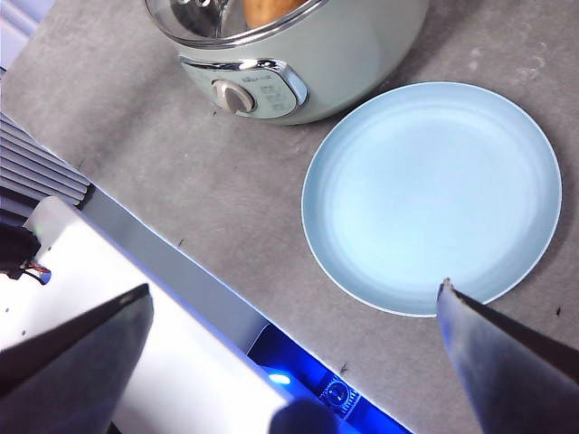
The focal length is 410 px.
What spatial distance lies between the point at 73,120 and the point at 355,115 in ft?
1.411

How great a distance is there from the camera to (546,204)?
0.986ft

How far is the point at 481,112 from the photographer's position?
34.0 centimetres

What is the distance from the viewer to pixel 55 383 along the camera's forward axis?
84 millimetres

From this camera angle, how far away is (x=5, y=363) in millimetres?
79

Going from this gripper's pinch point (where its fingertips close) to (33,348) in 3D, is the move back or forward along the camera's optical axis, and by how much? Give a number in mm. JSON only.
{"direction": "back", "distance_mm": 47}

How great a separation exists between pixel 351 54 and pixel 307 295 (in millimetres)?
207

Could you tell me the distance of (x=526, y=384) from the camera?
0.091m

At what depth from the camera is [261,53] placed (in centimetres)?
31.1

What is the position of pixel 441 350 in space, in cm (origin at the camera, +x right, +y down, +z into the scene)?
(10.9, 10.1, 30.8)

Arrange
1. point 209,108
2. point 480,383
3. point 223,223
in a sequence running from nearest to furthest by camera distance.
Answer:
point 480,383, point 223,223, point 209,108

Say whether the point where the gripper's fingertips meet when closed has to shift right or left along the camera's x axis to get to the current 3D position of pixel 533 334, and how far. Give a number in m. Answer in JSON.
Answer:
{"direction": "right", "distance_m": 0.057}

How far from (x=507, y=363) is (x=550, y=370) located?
1.4 centimetres

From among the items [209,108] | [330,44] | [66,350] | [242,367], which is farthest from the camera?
[209,108]

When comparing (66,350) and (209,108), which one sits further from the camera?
(209,108)

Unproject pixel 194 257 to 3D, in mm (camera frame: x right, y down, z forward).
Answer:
(-106, 43, 425)

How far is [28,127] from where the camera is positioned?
0.628 meters

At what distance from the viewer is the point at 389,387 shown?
1.031 feet

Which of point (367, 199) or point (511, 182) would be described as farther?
point (367, 199)

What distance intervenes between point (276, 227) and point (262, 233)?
1.5 cm

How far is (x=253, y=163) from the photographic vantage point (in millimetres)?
434

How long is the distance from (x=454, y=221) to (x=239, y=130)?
251mm

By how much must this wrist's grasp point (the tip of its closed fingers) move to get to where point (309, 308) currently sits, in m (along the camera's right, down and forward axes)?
(0.012, 0.056, 0.225)

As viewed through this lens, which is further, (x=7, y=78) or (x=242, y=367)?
(x=7, y=78)

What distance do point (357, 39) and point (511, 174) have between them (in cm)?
16.1

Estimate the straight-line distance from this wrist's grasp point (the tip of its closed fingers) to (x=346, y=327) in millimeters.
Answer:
222

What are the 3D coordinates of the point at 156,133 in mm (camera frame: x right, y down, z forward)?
(-174, -103, 508)
